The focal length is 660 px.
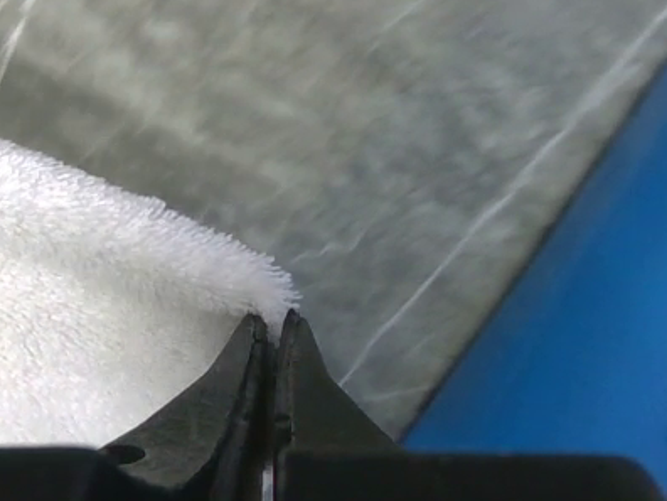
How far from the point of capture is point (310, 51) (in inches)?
8.23

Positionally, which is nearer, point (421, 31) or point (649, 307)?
point (649, 307)

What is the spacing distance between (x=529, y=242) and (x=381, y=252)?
6.7 centimetres

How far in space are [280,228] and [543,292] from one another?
9.4 centimetres

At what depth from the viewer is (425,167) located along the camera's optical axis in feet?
0.767

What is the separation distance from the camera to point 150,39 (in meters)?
0.187

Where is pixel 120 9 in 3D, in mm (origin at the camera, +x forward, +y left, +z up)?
(182, 60, 67)

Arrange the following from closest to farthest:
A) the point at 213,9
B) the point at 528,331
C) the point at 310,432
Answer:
the point at 310,432, the point at 213,9, the point at 528,331

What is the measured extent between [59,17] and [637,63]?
22.1 centimetres

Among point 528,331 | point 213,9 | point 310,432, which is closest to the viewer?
point 310,432

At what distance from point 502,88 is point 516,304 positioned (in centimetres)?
7.8

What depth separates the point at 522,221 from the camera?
25.7cm

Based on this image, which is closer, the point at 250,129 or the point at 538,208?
the point at 250,129

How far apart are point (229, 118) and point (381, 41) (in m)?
0.059

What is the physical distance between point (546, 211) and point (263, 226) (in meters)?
0.118

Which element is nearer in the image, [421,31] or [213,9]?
[213,9]

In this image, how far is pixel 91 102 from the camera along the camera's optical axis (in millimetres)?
181

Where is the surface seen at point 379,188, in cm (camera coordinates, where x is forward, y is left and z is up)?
(22.6, -1.5, 2.1)

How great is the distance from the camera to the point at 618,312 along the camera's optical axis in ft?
0.625

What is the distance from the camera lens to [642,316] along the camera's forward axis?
18.1 centimetres

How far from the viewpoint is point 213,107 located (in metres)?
0.197

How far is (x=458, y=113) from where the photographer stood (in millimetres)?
237

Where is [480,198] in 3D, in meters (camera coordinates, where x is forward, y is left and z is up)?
(0.246, -0.054, 0.019)
